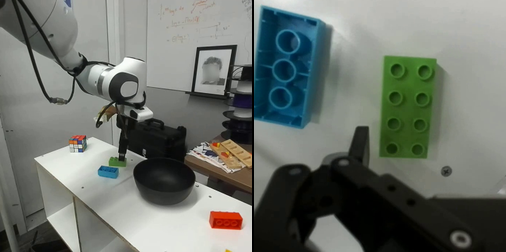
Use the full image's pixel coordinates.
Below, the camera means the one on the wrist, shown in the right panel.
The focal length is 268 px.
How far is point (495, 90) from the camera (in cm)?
18.6
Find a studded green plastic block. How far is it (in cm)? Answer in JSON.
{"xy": [408, 112], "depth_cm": 17.0}
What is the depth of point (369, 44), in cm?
17.4
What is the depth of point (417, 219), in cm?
7.4
